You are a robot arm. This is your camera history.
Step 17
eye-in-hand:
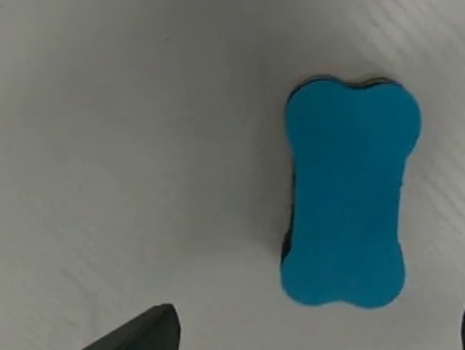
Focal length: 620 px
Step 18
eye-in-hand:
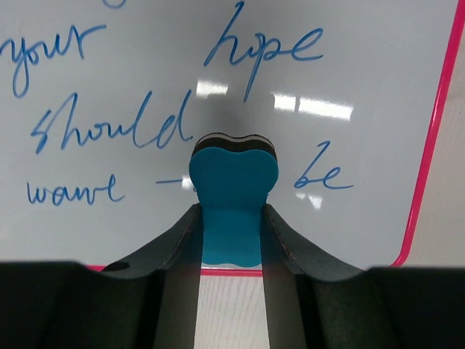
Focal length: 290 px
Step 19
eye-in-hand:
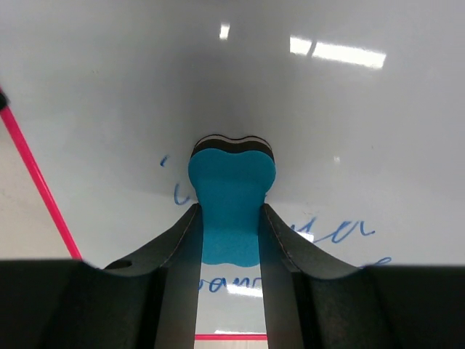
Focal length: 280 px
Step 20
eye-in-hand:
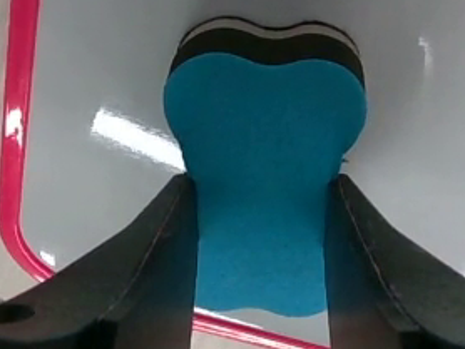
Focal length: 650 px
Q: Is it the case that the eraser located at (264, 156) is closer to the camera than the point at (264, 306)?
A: Yes
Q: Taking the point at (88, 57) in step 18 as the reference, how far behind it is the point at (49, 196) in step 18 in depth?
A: 3.0 cm
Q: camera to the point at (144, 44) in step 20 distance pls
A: 14.5 cm
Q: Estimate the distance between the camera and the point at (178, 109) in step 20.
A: 13.1 cm
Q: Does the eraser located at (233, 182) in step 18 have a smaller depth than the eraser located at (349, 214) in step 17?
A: Yes
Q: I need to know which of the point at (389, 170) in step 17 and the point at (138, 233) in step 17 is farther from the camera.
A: The point at (138, 233) in step 17
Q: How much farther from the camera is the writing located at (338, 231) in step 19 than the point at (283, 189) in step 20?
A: 2.7 cm
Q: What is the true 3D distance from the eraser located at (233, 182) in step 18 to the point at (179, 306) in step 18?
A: 6.5 cm
